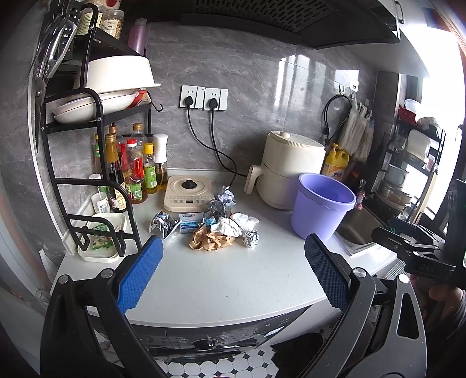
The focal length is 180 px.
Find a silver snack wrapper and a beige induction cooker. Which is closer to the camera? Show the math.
Silver snack wrapper: pixel (162, 225), depth ≈ 44.1 cm
Beige induction cooker: pixel (188, 193), depth ≈ 61.0 cm
Compare the depths: 44.1 < 61.0
Answer: silver snack wrapper
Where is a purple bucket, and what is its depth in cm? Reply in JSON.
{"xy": [322, 202], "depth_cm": 41.7}
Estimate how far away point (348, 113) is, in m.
0.736
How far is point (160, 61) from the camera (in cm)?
49.5
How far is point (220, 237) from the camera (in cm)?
43.1
